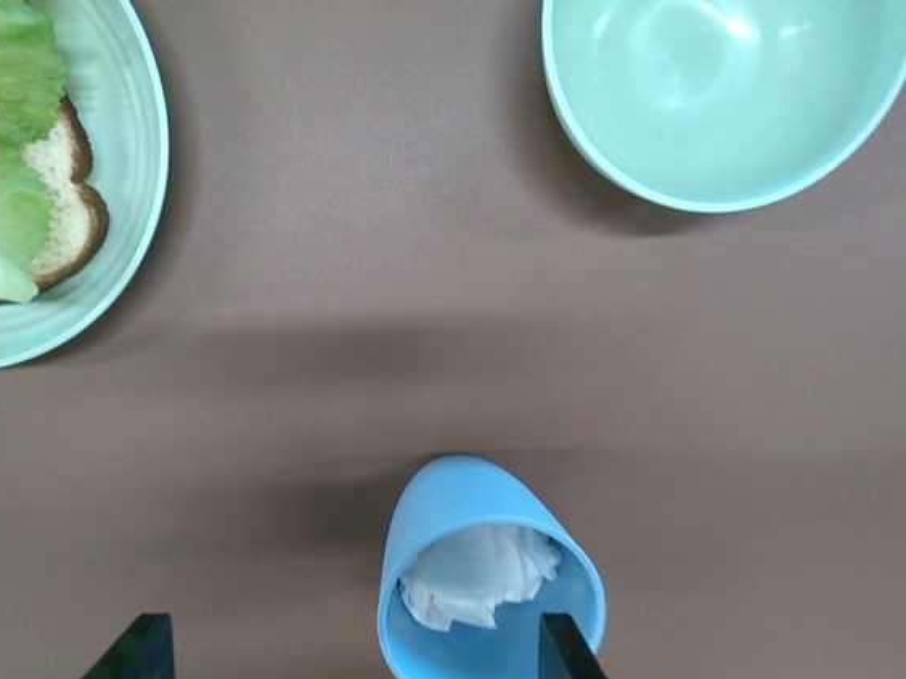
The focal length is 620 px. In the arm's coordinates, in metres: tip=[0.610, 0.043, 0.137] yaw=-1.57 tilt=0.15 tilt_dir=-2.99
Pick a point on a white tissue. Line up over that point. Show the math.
White tissue: at (485, 565)
Spot straight below the gripper: (369, 449)
Gap right in the picture ≈ 0.049 m
Gap up in the picture ≈ -0.033 m
Picture right, in the arm's axes = (cos(yaw), sin(yaw)) = (cos(-1.57), sin(-1.57)) = (0.001, -1.000)
Picture up, in the arm's axes = (-sin(yaw), cos(yaw)) = (1.000, 0.001)
Move = gap right * picture right + gap up * picture up = 0.049 * (0.001, -1.000) + (-0.033) * (1.000, 0.001) = (-0.033, -0.049) m
New position = tip + move = (0.610, 0.043) + (-0.033, -0.049) = (0.577, -0.006) m
Length of the move = sqrt((-0.033)^2 + (-0.049)^2) = 0.059 m
Already lined up (within 0.02 m)? 0.059 >= 0.02, so no
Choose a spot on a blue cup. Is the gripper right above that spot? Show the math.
Blue cup: at (473, 673)
Spot straight below the gripper: (369, 449)
Gap right in the picture ≈ 0.041 m
Gap up in the picture ≈ -0.066 m
Picture right, in the arm's axes = (cos(yaw), sin(yaw)) = (cos(-1.57), sin(-1.57)) = (0.001, -1.000)
Picture up, in the arm's axes = (-sin(yaw), cos(yaw)) = (1.000, 0.001)
Move = gap right * picture right + gap up * picture up = 0.041 * (0.001, -1.000) + (-0.066) * (1.000, 0.001) = (-0.066, -0.041) m
New position = tip + move = (0.610, 0.043) + (-0.066, -0.041) = (0.544, 0.002) m
Length of the move = sqrt((-0.066)^2 + (-0.041)^2) = 0.078 m
Lined up (within 0.02 m)? 0.078 >= 0.02, so no
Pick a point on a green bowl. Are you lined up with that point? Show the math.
Green bowl: at (710, 105)
Spot straight below the gripper: (369, 449)
Gap right in the picture ≈ 0.151 m
Gap up in the picture ≈ 0.154 m
Picture right, in the arm's axes = (cos(yaw), sin(yaw)) = (cos(-1.57), sin(-1.57)) = (0.001, -1.000)
Picture up, in the arm's axes = (-sin(yaw), cos(yaw)) = (1.000, 0.001)
Move = gap right * picture right + gap up * picture up = 0.151 * (0.001, -1.000) + 0.154 * (1.000, 0.001) = (0.154, -0.151) m
New position = tip + move = (0.610, 0.043) + (0.154, -0.151) = (0.764, -0.108) m
Length of the move = sqrt(0.154^2 + (-0.151)^2) = 0.216 m
Lined up (within 0.02 m)? 0.216 >= 0.02, so no
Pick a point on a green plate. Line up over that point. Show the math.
Green plate: at (114, 89)
Spot straight below the gripper: (369, 449)
Gap right in the picture ≈ -0.101 m
Gap up in the picture ≈ 0.164 m
Picture right, in the arm's axes = (cos(yaw), sin(yaw)) = (cos(-1.57), sin(-1.57)) = (0.001, -1.000)
Picture up, in the arm's axes = (-sin(yaw), cos(yaw)) = (1.000, 0.001)
Move = gap right * picture right + gap up * picture up = -0.101 * (0.001, -1.000) + 0.164 * (1.000, 0.001) = (0.164, 0.101) m
New position = tip + move = (0.610, 0.043) + (0.164, 0.101) = (0.774, 0.144) m
Length of the move = sqrt(0.164^2 + 0.101^2) = 0.193 m
Already lined up (within 0.02 m)? 0.193 >= 0.02, so no
